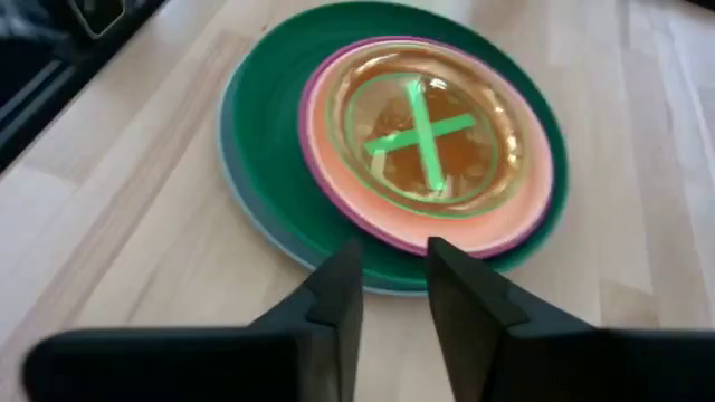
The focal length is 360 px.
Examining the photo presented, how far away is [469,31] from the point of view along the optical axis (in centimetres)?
31.2

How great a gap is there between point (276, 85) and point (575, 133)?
27.1cm

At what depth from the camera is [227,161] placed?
23.3 centimetres

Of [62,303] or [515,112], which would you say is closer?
[62,303]

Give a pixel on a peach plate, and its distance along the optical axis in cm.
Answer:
(335, 184), 22.0 cm

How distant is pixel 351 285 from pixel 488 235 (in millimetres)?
174

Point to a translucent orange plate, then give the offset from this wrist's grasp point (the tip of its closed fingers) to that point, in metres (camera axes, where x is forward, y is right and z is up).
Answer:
(497,128), offset (0.168, 0.098, 0.075)

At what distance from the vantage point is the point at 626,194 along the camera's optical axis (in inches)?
12.23

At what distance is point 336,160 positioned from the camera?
0.232m

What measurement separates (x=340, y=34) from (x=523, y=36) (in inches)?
8.39

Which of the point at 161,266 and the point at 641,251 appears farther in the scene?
the point at 641,251

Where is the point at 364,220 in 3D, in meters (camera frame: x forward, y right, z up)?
(0.214, 0.005, -0.011)

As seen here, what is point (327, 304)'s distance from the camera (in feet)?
0.216

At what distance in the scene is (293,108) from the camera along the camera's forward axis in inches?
10.58

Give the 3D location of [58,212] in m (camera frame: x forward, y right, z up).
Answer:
(0.217, -0.181, -0.007)

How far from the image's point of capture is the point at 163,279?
8.38 inches

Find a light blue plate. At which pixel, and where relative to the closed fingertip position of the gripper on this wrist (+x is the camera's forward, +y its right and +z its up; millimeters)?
(237, 184), offset (117, -85, 29)

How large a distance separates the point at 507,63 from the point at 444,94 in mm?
67

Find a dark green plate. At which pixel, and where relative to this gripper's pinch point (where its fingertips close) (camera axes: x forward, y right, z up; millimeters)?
[263,106], offset (146, -77, 86)

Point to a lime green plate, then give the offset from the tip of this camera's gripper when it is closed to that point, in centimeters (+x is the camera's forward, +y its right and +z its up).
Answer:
(425, 140), offset (15.8, 4.0, 6.4)

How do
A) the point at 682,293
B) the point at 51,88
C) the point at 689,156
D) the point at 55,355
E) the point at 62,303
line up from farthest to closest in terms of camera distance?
the point at 689,156 → the point at 682,293 → the point at 51,88 → the point at 62,303 → the point at 55,355

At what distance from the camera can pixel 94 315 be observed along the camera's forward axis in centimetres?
19.8
